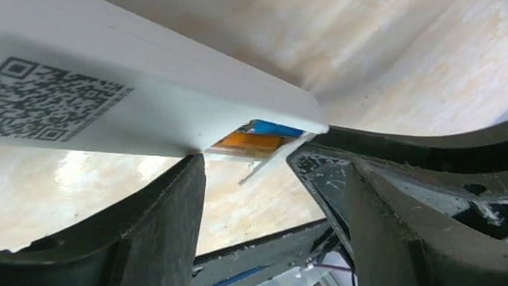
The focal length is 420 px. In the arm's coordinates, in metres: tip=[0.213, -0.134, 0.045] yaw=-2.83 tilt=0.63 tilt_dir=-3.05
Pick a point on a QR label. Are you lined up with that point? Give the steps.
QR label: at (37, 102)
Spot straight below the gripper: (243, 133)
Gap right in the picture ≈ -0.048 m
Gap up in the picture ≈ 0.067 m
Picture right, in the arm's axes = (cos(yaw), sin(yaw)) = (cos(-2.83), sin(-2.83)) = (-0.952, -0.307)
Picture up, in the arm's axes = (-sin(yaw), cos(yaw)) = (0.307, -0.952)
Move = gap right × picture right + gap up × picture up = -0.048 × (-0.952, -0.307) + 0.067 × (0.307, -0.952) = (0.066, -0.049) m
Target = tip + move = (0.213, -0.134) + (0.066, -0.049) = (0.279, -0.183) m
Length of the move = √(0.066² + (-0.049)²) = 0.082 m
Lined up (within 0.02 m)? 0.082 ≥ 0.02, so no
